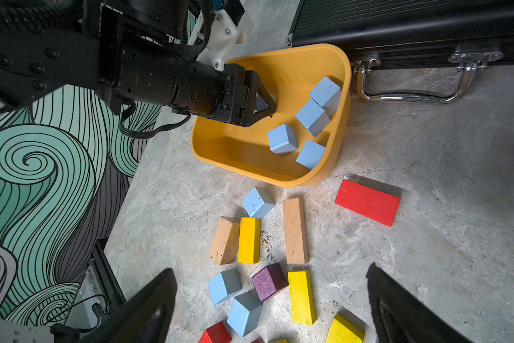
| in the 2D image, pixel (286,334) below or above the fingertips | below |
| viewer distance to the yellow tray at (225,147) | 37 cm |
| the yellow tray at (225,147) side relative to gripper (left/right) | left |
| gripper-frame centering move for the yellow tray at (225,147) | left 8 cm, down 4 cm |
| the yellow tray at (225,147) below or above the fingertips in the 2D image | above |
